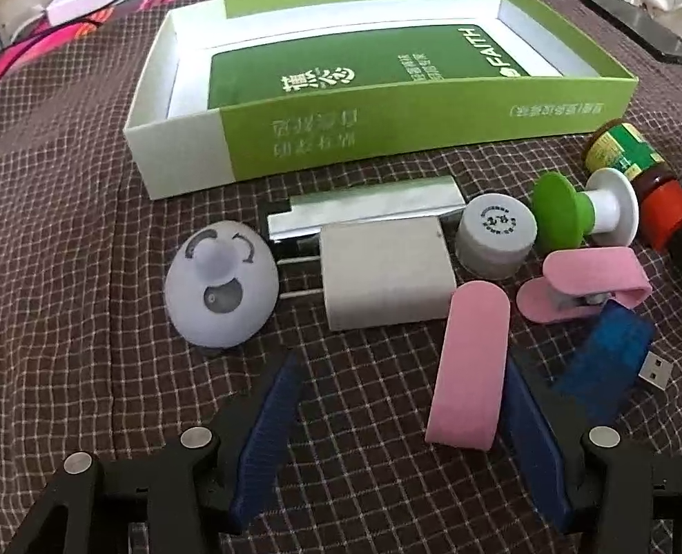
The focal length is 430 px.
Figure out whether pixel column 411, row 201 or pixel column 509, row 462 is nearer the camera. Pixel column 509, row 462
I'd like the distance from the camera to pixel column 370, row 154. About 17.0 centimetres
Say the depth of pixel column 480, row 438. About 10.1 centimetres
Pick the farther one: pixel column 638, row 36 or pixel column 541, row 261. Pixel column 638, row 36
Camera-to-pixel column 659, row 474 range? About 5.8 centimetres
